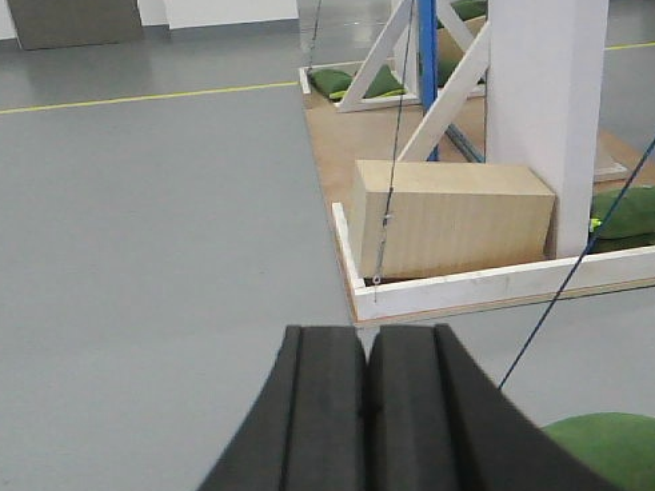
Question: I want to know how far the white post @ (546, 60) is from the camera. Report lengths in centimetres. Just the number.
Answer: 154

Question: depth of the surface at (226, 156)
Report lengths in centimetres. Just the number.
Answer: 273

Question: From this vantage point, how far off is the surface at (640, 236), in centimetres? Just the number.
Answer: 166

Question: how far is the white post @ (546, 60) from the surface at (54, 179) in real life
Report lengths in centimetres. Just the number.
Answer: 197

Question: Does the camera see the surface at (48, 130) at a greater distance than the surface at (558, 187)? Return a boolean.
Answer: True

Question: What's the camera's distance to the surface at (226, 171), in centimetres? Just the number.
Answer: 260

